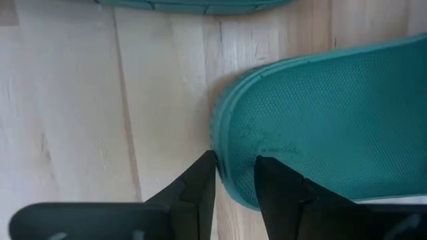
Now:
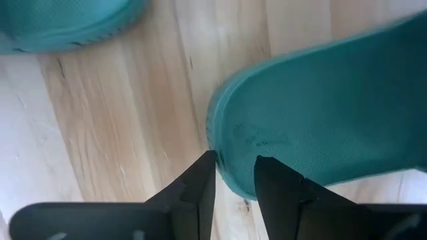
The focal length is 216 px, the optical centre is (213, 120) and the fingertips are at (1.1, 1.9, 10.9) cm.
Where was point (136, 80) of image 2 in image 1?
[285, 52]
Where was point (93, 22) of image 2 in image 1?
out of view
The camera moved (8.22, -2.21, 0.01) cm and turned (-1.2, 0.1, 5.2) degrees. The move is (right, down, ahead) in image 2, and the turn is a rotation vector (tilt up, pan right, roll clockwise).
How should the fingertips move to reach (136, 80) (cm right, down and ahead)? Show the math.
Same point in image 1: (285, 52)
Lens distortion: small
Corrected for the turn = (285, 52) rotated by (1.2, -0.1, -5.2) degrees = (278, 41)
Parallax in x = 278 - 136 = 142 px
Pixels from centre = 278 - 213 = 65 px
Depth = (focal length * move right - pixels from centre * move ahead) / parallax = (216 * 8.22 - 65 * 0.01) / 142 = (1775.52 - 0.65) / 142 = 1774.87 / 142 = 12.5 cm
Right of the camera = (x - centre x) * depth / focal length = (136 - 213) * 12.5 / 216 = -4.5 cm
Down from the camera = (y - centre y) * depth / focal length = (80 - 120) * 12.5 / 216 = -2.3 cm
Offset = (right, down, depth) - fingertips = (-4.5, -2.3, 12.5) - (1.1, 1.9, 10.9) = (-5.6, -4.2, 1.6) cm
If I closed now, would that point be between the fingertips? no
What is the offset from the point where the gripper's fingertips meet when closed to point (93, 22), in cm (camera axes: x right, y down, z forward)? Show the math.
Same point in image 1: out of view, so can't triangulate
Depth by eye ~ 9.4 cm
Right of the camera = (x - centre x) * depth / focal length = (93 - 213) * 9.4 / 216 = -5.2 cm
Down from the camera = (y - centre y) * depth / focal length = (22 - 120) * 9.4 / 216 = -4.3 cm
Offset = (right, down, depth) - fingertips = (-5.2, -4.3, 9.4) - (1.1, 1.9, 10.9) = (-6.3, -6.2, -1.5) cm
If I closed now, would that point be between the fingertips? no
